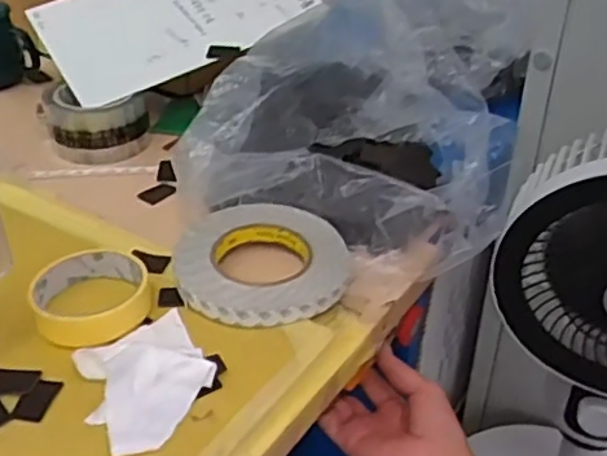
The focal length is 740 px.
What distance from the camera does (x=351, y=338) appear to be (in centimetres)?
55.4

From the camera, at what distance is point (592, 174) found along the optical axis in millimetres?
514

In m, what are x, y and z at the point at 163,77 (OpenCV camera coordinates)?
(-0.153, -0.165, 0.816)

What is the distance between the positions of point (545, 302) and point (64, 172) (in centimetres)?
48.1

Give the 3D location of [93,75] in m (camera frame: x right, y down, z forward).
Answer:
(-0.231, -0.168, 0.823)

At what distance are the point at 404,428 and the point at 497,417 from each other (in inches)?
17.08

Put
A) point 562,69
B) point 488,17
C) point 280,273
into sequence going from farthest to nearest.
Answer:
point 488,17 → point 562,69 → point 280,273

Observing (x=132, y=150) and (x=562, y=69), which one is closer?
(x=562, y=69)

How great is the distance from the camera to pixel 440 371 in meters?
0.927

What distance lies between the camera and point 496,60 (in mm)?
858

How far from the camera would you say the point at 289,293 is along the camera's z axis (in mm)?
565

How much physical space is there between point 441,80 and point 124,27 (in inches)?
14.80

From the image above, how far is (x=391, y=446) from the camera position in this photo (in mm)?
584

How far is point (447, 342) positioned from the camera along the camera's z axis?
920 millimetres

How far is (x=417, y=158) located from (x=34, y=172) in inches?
15.24

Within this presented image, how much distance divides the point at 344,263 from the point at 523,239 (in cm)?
14.3

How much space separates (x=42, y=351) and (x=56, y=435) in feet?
0.265

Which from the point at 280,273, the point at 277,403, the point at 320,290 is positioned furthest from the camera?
the point at 280,273

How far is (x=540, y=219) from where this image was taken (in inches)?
20.60

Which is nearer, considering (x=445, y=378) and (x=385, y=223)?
(x=385, y=223)

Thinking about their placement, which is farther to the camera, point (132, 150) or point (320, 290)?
point (132, 150)

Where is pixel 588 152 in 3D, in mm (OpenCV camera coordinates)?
(202, -54, 518)

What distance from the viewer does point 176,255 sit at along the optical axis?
612 millimetres
